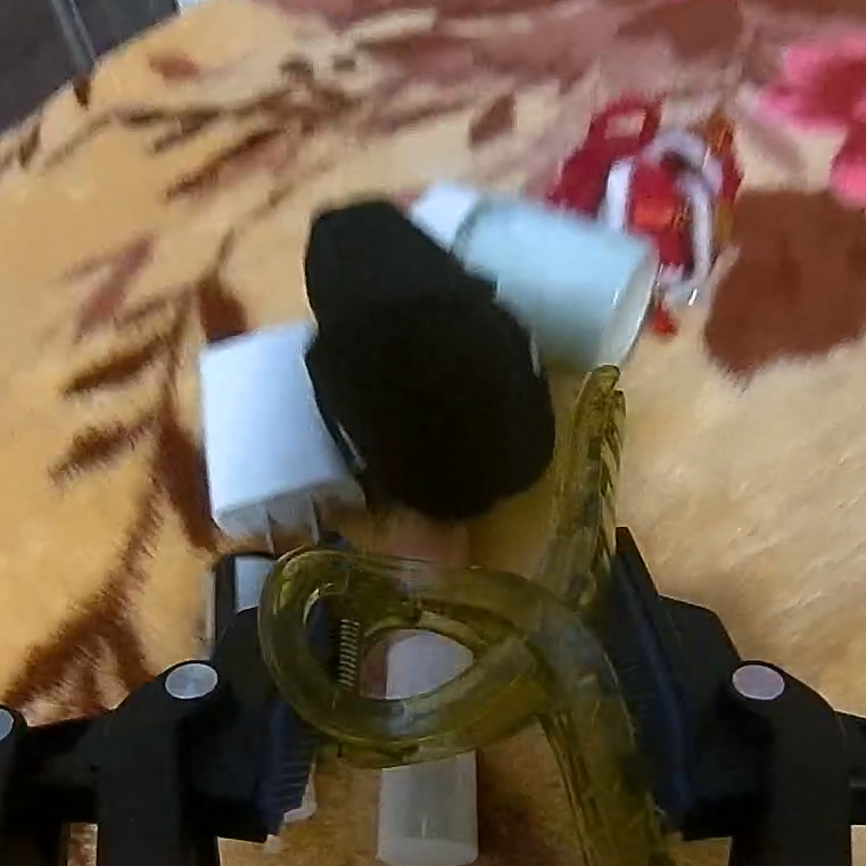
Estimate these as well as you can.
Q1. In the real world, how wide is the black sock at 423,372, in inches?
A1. 2.0

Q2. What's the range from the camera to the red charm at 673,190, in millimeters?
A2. 196

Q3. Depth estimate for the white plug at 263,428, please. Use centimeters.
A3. 17.7

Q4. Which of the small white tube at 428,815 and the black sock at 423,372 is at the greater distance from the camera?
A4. black sock

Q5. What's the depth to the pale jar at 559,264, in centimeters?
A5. 18.4

